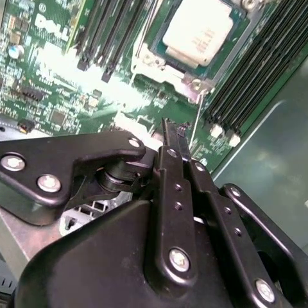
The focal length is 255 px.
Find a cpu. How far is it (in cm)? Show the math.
Pixel: (197, 30)
Edge pixels: (172, 16), (223, 43)
Size in pixels = sqrt((223 - 172)^2 + (43 - 16)^2) = 58 px
Physical size: about 4.3 cm
Distance = focal length * physical size / size in pixels = 255 * 4.3 / 58 = 18.9 cm
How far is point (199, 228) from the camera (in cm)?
9.1
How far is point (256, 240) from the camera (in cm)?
10.5
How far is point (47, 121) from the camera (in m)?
0.24
